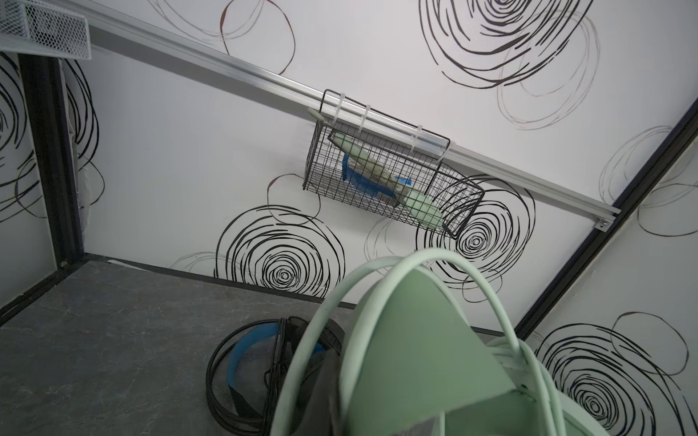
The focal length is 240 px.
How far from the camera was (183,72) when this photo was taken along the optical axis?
43.0 centimetres

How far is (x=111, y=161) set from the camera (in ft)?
1.574

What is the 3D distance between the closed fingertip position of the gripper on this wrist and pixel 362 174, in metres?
0.339

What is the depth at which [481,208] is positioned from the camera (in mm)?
603

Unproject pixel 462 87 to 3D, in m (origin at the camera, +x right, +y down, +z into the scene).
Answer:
(0.228, -0.247, 0.477)

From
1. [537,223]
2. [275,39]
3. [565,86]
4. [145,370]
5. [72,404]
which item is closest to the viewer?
[72,404]

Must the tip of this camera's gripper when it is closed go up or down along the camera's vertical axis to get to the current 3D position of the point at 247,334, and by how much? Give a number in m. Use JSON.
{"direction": "down", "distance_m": 0.130}

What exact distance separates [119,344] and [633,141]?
109.8 cm

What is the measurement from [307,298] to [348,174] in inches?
13.56

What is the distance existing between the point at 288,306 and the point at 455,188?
1.541ft

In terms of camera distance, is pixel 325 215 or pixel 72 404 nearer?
pixel 72 404

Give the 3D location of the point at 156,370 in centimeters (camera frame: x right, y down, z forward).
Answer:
(-29.1, 21.2, 37.2)

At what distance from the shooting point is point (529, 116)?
51.3 centimetres

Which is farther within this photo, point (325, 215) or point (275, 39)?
point (325, 215)

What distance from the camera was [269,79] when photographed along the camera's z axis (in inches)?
16.07

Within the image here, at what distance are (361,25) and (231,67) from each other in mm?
231

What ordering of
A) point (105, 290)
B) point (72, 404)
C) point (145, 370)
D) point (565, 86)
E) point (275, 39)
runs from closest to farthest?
point (72, 404) < point (145, 370) < point (275, 39) < point (105, 290) < point (565, 86)

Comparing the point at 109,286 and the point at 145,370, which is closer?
the point at 145,370

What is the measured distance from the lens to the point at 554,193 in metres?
0.573

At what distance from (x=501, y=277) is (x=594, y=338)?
242 mm

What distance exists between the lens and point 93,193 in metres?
0.497

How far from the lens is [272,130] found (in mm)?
485

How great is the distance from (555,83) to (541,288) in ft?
1.760

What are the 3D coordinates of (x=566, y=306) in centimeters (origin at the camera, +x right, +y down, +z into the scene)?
(63.3, 22.6, 69.9)

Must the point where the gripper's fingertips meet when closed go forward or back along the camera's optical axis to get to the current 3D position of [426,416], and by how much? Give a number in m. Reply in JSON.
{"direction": "back", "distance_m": 0.038}

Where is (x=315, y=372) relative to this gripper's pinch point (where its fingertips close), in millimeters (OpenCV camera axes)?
(-45, 157, 265)

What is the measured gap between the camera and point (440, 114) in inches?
19.47
